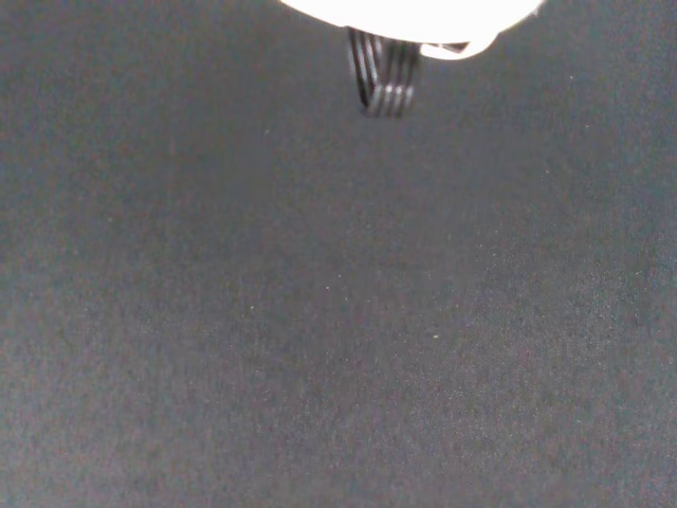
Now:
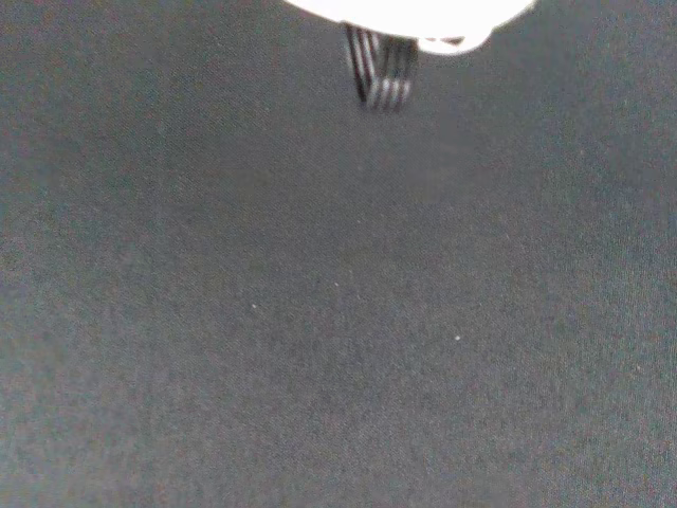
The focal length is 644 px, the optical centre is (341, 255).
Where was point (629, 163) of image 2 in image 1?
[588, 181]
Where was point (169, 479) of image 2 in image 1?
[173, 467]
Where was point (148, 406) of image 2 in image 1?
[154, 399]
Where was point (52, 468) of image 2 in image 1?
[64, 456]
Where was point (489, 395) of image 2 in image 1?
[464, 389]
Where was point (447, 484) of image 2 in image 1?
[427, 470]
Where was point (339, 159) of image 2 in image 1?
[329, 175]
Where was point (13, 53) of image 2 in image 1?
[37, 79]
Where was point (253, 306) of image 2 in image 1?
[251, 307]
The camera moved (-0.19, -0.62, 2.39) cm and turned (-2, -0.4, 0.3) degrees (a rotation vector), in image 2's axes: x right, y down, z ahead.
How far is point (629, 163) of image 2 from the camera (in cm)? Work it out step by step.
Match in image 1: (588, 181)
Lens distortion: small
Corrected for the turn = (588, 181) rotated by (2, 0.4, -0.3) degrees = (594, 157)
Parallax in x = 594 - 629 = -35 px
Pixels from centre = 594 - 341 = 253 px
Depth = (focal length × move right - pixels from centre × move ahead) / parallax = (644 × (-0.19) - 253 × 2.39) / (-35) = (-122.36 - 604.67) / (-35) = -727.03 / (-35) = 20.8 cm
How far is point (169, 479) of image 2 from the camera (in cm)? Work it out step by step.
Match in image 1: (173, 467)
Lens distortion: small
Corrected for the turn = (173, 467) rotated by (2, 0.4, -0.3) degrees = (181, 443)
Parallax in y = 443 - 479 = -36 px
Pixels from centre = 443 - 255 = 188 px
Depth = (focal length × move down - pixels from centre × move ahead) / parallax = (644 × (-0.62) - 188 × 2.39) / (-36) = (-399.28 - 449.32) / (-36) = -848.6 / (-36) = 23.6 cm
